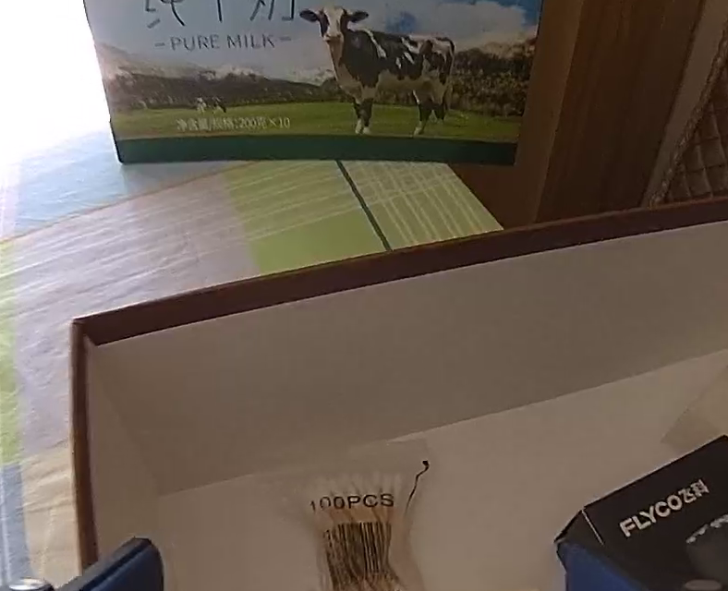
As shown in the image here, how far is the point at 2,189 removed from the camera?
45.4cm

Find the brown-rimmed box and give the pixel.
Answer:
[285, 271]

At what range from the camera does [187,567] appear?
268mm

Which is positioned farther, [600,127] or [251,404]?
[600,127]

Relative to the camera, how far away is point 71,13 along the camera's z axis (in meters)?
1.38

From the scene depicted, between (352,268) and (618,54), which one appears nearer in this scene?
(352,268)

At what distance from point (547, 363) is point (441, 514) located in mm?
83

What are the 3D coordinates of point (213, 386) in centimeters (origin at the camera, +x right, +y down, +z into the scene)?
(-5.5, 3.3, 24.7)

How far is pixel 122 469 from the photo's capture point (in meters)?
0.23

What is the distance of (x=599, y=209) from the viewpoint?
90.0 centimetres

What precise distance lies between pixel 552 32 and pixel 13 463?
61.8cm

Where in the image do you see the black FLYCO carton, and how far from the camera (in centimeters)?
[694,524], 23.5 centimeters

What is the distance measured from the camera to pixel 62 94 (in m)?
1.51

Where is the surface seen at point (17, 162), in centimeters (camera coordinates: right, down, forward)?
(-26.5, -10.9, 47.8)

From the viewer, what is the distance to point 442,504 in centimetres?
29.1

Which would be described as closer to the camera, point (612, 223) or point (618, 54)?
point (612, 223)

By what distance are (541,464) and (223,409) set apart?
148 millimetres

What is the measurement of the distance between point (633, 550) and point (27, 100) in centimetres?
164.2

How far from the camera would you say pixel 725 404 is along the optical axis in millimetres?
319
